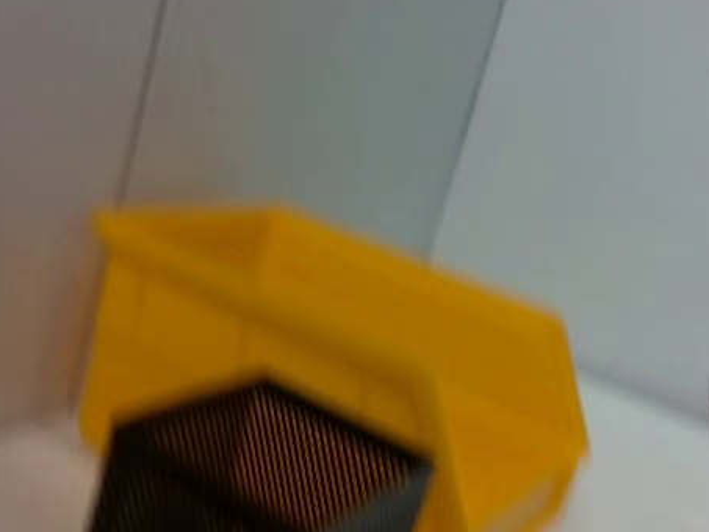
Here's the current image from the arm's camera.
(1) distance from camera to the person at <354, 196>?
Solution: no person in this image
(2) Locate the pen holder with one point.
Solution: <241, 498>
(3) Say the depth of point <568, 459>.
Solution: 17.9 in
